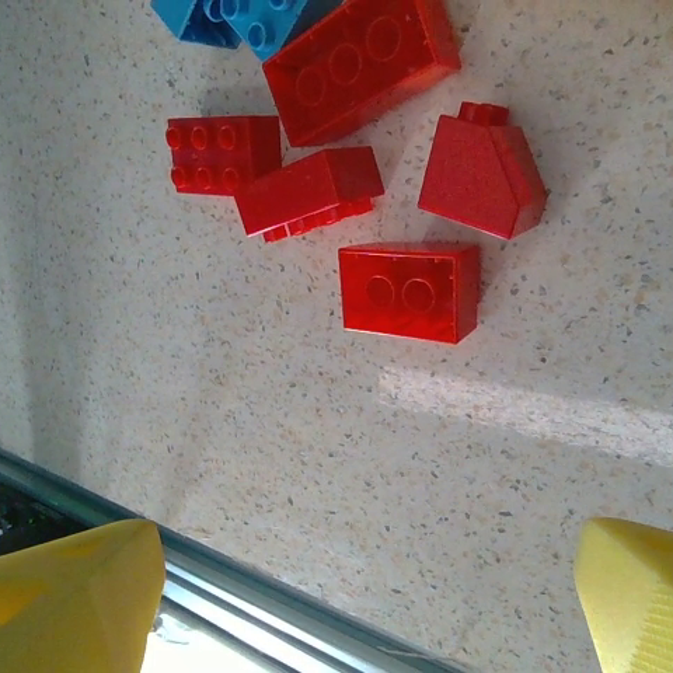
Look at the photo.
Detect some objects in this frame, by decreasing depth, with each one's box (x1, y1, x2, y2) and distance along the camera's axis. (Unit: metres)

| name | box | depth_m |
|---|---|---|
| red toy brick | [165, 116, 282, 195] | 0.227 |
| red toy brick | [339, 243, 481, 344] | 0.192 |
| red toy brick | [236, 146, 384, 243] | 0.191 |
| red toy brick | [264, 0, 460, 146] | 0.177 |
| red toy brick | [418, 102, 547, 240] | 0.160 |

